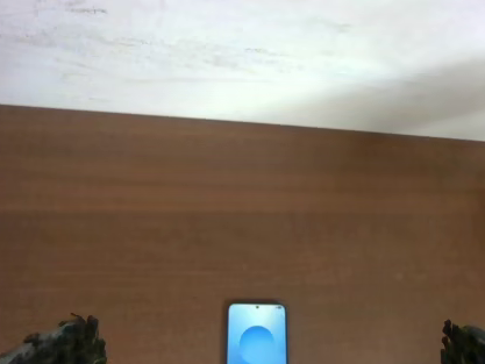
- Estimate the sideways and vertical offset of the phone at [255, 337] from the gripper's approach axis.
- 3.1 centimeters to the left and 27.3 centimeters down
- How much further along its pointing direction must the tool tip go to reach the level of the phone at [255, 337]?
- ~27.5 centimeters
